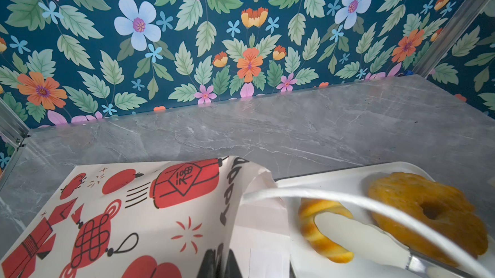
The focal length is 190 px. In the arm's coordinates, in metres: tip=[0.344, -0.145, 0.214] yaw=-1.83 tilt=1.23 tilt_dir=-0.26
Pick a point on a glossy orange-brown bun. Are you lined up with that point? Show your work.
Glossy orange-brown bun: pixel (433, 202)
Where the gripper would land if lowered straight down: (218, 262)
Offset right in the image ≈ 0.327 m
Offset up in the image ≈ 0.117 m
Image right, in the arm's axes = (cos(yaw), sin(yaw)) = (cos(-1.83), sin(-1.83)) = (-0.256, -0.967)
Image up, in the arm's axes = (-sin(yaw), cos(yaw)) = (0.967, -0.256)
Move = offset right × image right + offset up × image up = 0.327 × (-0.256, -0.967) + 0.117 × (0.967, -0.256) = (0.029, -0.346) m
New position = tip + move = (0.344, -0.145) + (0.029, -0.346) = (0.373, -0.491) m
Length of the move = √(0.029² + (-0.346)²) = 0.347 m
Lined up (within 0.02 m)? 0.347 ≥ 0.02, so no
